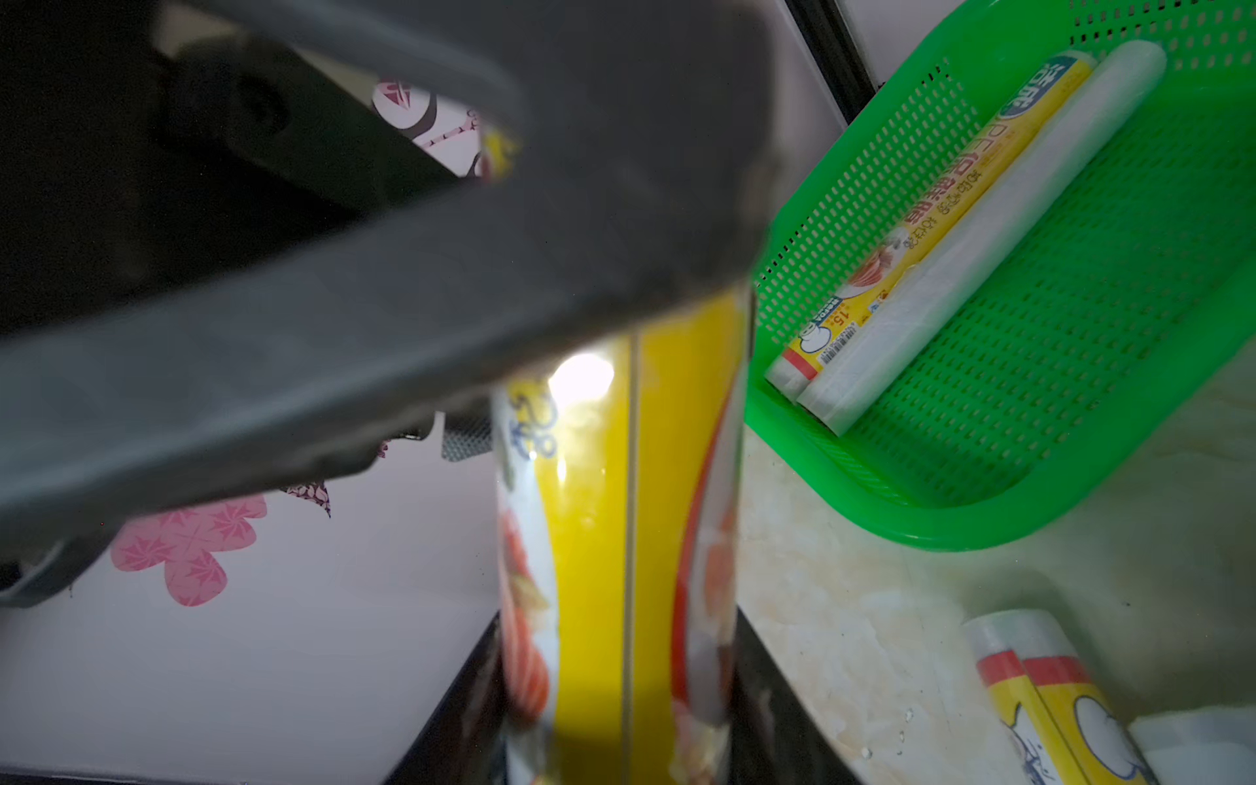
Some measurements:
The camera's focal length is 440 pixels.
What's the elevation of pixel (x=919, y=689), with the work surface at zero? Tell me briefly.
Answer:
It's 0 mm up.
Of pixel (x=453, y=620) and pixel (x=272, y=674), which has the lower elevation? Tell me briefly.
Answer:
Pixel (x=453, y=620) is lower.
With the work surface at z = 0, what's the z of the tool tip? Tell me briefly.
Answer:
I'd estimate 248 mm.
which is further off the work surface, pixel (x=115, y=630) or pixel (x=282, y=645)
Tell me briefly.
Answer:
It's pixel (x=115, y=630).
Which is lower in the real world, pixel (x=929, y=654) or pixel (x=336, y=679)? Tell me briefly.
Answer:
It's pixel (x=929, y=654).
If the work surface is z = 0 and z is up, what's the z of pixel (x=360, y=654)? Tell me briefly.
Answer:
Its height is 118 mm.
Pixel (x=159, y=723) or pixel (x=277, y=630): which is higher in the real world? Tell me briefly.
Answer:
Pixel (x=159, y=723) is higher.
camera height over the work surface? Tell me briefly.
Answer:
It's 324 mm up.
